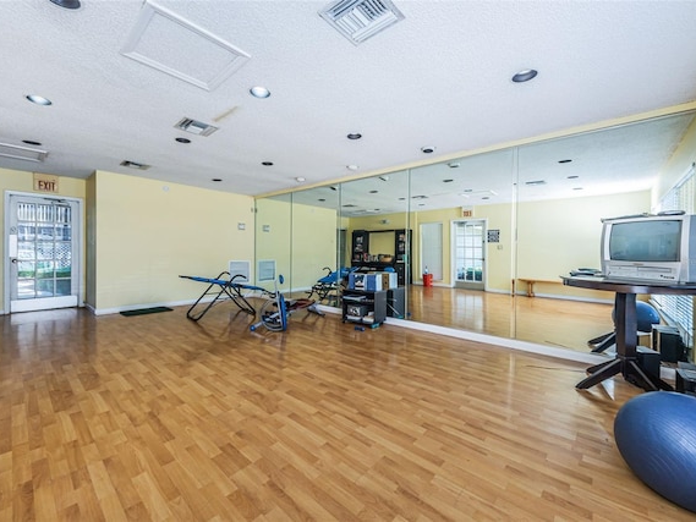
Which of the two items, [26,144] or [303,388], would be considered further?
[26,144]

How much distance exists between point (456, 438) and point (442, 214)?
7.67 m

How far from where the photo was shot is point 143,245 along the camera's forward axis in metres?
5.98

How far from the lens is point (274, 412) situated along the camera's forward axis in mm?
2255

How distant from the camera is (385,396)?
2.57 m

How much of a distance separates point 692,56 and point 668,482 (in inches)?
111

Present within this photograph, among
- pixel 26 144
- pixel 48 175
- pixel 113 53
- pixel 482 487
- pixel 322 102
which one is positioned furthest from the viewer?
pixel 48 175

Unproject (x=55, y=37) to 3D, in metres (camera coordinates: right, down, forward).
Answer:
(-1.99, -1.52, 1.97)

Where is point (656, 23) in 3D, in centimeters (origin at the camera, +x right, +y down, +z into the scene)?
(189, -146, 196)

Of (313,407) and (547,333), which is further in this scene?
(547,333)

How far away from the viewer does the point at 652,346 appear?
3.58 metres

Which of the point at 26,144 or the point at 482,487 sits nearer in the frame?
the point at 482,487

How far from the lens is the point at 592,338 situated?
416 cm

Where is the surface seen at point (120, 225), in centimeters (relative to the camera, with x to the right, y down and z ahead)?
(-441, -68, 565)

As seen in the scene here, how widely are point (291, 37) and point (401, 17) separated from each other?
0.72 m

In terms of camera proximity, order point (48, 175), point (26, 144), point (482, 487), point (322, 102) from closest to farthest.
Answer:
point (482, 487)
point (322, 102)
point (26, 144)
point (48, 175)

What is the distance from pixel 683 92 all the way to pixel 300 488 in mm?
4337

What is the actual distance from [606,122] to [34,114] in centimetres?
608

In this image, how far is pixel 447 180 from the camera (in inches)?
228

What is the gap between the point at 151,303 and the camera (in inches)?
241

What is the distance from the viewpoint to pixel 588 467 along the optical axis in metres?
1.79

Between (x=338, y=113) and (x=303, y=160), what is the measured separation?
69.6 inches

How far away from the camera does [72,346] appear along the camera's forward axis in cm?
365
